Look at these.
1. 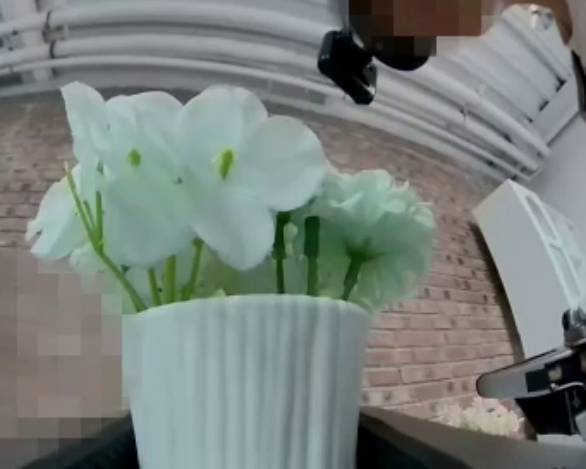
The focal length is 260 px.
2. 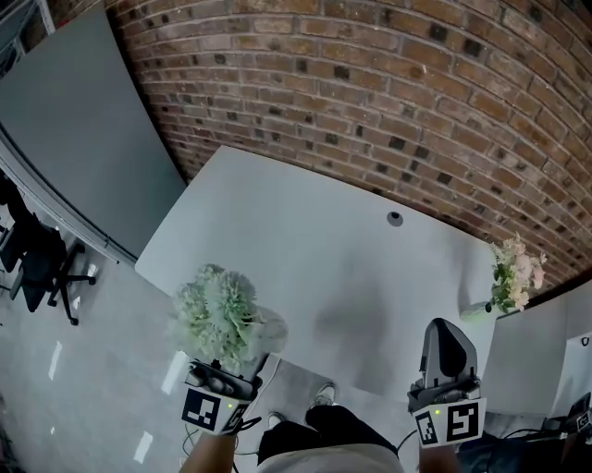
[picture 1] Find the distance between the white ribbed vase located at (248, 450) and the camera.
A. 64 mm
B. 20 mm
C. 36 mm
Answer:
C.
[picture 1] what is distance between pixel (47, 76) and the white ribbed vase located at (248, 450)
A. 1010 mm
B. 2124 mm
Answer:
B.
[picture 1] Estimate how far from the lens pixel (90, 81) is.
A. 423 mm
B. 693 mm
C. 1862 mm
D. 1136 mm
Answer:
D.
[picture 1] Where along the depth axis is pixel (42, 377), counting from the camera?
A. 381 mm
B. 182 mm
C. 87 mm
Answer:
A.
